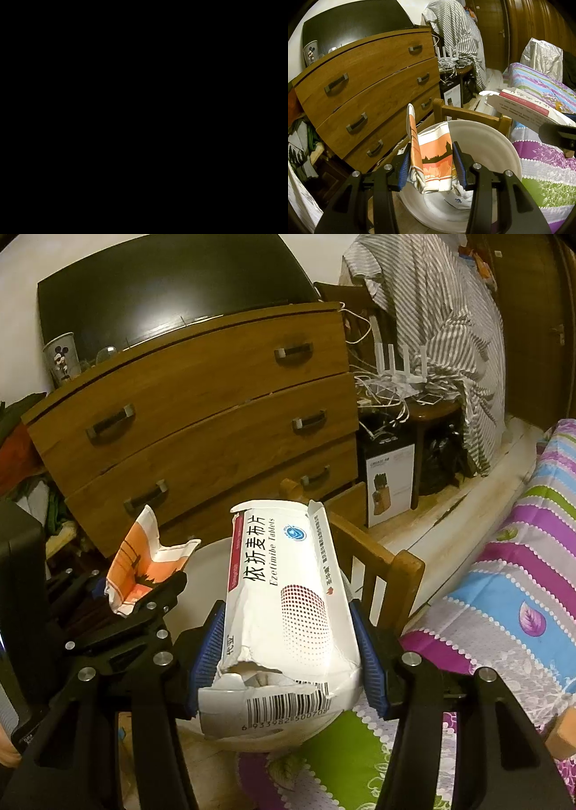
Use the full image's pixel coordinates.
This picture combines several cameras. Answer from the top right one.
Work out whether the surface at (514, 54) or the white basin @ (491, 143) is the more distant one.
The surface at (514, 54).
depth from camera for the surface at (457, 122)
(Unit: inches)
10.6 inches.
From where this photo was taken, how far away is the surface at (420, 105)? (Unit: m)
0.701 meters.
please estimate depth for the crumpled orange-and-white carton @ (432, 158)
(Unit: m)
0.107 meters.
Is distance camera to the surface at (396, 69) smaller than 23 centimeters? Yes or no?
No.
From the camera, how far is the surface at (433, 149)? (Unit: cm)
11.7 centimeters.
